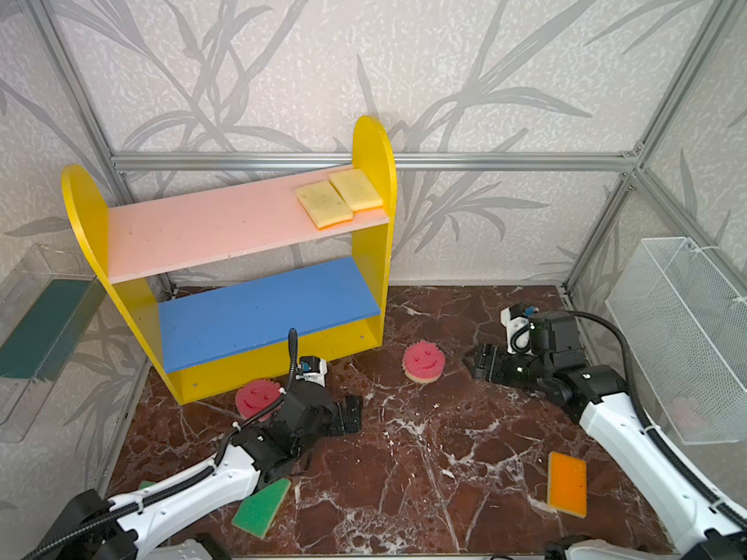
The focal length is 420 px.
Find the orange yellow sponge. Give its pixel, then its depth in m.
(567, 480), 0.865 m
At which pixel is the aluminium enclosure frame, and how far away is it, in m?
(184, 162), 0.954 m
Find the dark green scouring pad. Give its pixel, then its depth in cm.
(45, 337), 64.6 cm
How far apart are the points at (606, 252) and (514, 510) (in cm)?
72.5
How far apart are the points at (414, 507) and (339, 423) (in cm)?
26.4
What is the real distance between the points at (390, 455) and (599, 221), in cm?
80.9
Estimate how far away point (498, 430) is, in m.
0.953
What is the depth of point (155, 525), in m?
0.450
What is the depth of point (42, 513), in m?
0.782
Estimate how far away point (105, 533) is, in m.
0.454
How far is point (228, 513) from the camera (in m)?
0.835
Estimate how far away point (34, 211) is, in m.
0.764
